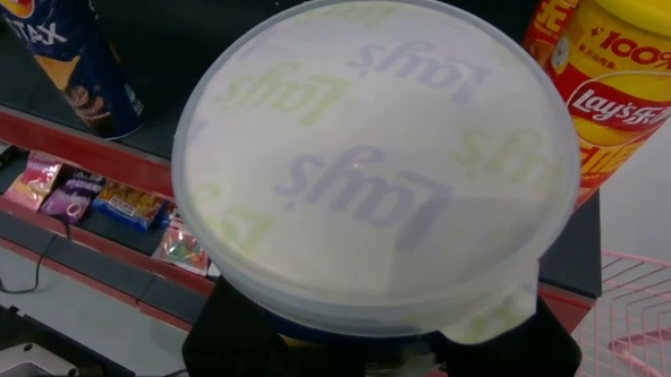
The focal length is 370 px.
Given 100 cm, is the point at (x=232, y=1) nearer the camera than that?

yes

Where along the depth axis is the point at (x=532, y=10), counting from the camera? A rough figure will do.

42 cm

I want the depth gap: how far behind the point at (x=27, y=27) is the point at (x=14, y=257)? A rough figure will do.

100 cm

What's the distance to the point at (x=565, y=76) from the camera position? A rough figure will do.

19 cm

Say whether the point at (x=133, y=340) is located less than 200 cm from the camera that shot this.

yes

